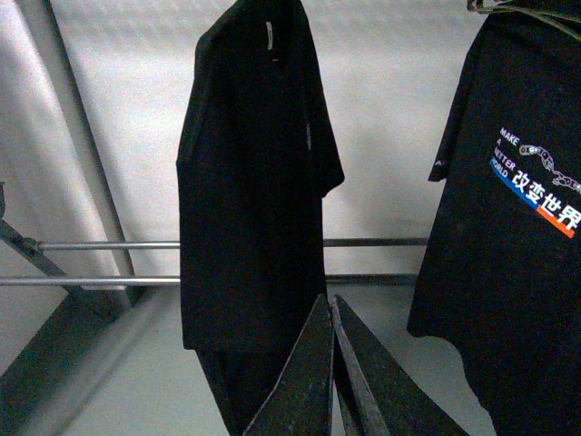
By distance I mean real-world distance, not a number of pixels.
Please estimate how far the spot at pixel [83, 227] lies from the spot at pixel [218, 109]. 146.7 centimeters
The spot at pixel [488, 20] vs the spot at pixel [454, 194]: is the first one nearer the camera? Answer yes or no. yes
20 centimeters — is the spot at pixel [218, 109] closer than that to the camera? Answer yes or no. no
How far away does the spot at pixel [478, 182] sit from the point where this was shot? 68.7 centimeters
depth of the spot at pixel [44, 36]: 115.3 centimeters
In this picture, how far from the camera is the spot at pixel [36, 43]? 112.2 centimeters
